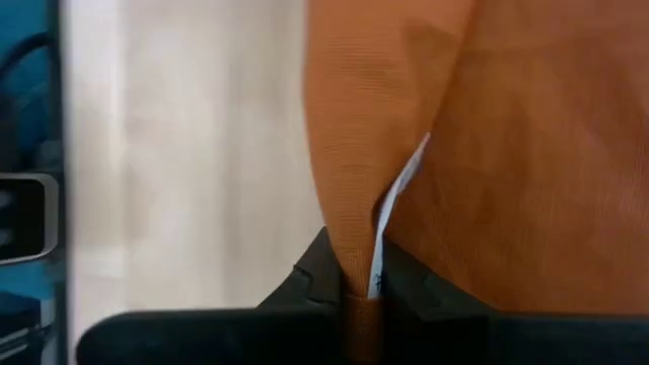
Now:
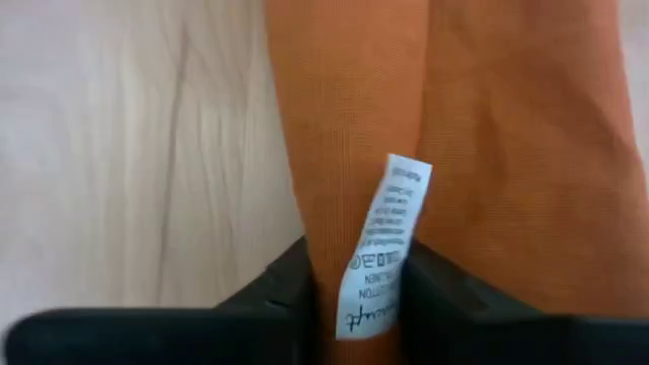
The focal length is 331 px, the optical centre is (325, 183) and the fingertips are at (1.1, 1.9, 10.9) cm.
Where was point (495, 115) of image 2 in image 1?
[532, 112]
